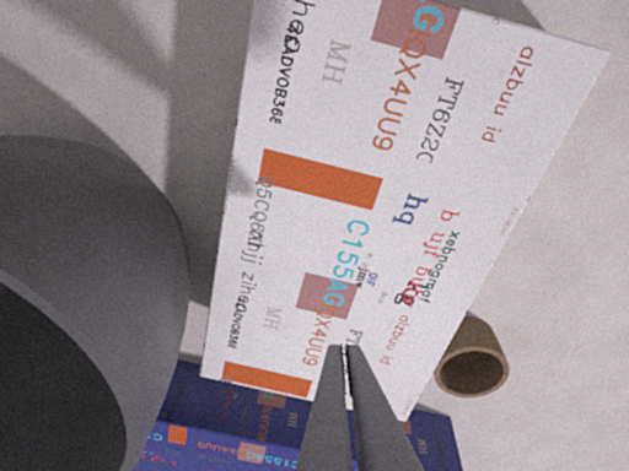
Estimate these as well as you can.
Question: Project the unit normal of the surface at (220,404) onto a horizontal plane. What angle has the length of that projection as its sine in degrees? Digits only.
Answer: 90

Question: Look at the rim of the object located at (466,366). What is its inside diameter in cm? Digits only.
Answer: 3.4

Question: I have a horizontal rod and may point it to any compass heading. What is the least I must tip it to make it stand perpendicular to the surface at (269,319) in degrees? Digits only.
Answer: 90

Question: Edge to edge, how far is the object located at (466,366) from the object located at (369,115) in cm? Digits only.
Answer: 1.2

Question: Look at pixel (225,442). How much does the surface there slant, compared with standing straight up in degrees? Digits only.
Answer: 89

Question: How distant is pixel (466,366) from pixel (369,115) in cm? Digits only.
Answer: 18.2

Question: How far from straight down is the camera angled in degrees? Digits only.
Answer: 30

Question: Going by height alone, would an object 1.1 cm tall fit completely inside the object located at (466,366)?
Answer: yes

